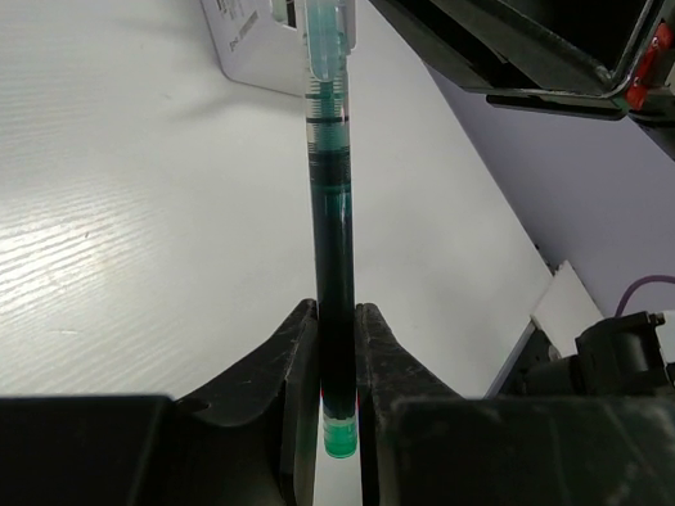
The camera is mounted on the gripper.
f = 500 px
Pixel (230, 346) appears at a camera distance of 315 millimeters.
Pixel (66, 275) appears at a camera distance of 271 millimeters.
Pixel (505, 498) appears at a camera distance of 29 millimeters.
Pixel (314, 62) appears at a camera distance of 106 millimeters.
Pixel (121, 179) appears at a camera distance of 315 millimeters.
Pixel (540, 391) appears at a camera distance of 472 millimeters.
